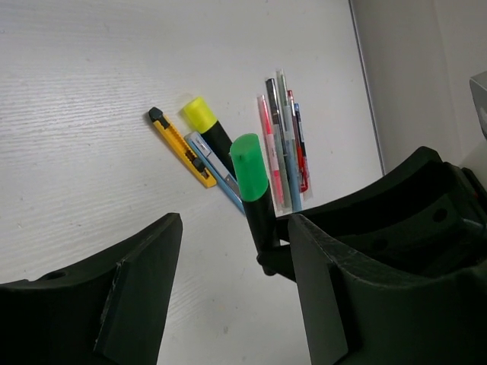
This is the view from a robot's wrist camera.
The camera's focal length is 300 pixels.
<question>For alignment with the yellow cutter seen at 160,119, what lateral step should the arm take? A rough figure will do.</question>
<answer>8 centimeters left.</answer>
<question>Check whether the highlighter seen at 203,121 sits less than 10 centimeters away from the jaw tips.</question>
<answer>No.</answer>
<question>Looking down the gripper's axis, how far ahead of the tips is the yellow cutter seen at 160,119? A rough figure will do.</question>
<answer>Around 15 centimeters.</answer>
